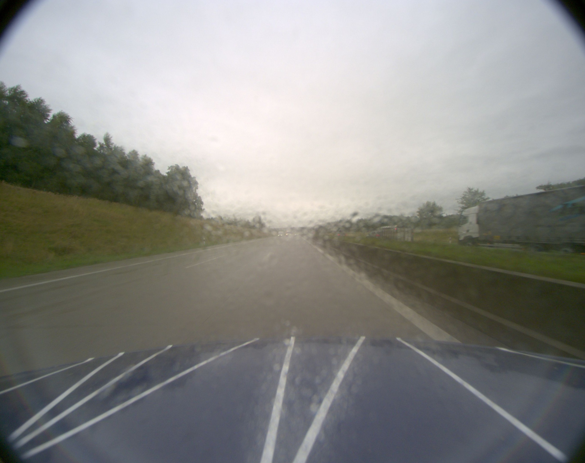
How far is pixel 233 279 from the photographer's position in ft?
24.9

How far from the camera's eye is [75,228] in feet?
59.1

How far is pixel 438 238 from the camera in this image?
3662 centimetres

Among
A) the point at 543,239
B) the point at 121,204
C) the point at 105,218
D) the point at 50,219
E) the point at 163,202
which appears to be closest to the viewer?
the point at 543,239

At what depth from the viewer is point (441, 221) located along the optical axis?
209 feet

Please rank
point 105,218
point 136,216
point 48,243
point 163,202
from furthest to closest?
1. point 163,202
2. point 136,216
3. point 105,218
4. point 48,243

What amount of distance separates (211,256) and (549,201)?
72.2 feet

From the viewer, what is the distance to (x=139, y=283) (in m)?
7.46

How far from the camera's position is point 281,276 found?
7.62m

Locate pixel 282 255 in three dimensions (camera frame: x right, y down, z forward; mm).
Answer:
(-787, 1518, 14491)

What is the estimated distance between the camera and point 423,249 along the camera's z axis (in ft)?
26.2

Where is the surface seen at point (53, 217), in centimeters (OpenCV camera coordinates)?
(-2138, -145, 1828)

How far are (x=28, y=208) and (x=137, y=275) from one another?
18.1 m

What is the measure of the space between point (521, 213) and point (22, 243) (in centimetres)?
3196

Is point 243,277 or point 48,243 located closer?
point 243,277

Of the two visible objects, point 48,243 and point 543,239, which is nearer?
point 543,239

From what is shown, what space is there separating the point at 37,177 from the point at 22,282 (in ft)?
103

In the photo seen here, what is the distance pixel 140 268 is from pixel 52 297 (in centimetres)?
487

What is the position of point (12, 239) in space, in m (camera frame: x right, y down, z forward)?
(-17.72, 0.37, 12.96)

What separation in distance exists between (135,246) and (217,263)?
535 inches

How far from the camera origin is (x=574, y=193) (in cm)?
1105

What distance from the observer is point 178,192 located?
198ft

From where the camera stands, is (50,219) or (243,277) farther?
(50,219)
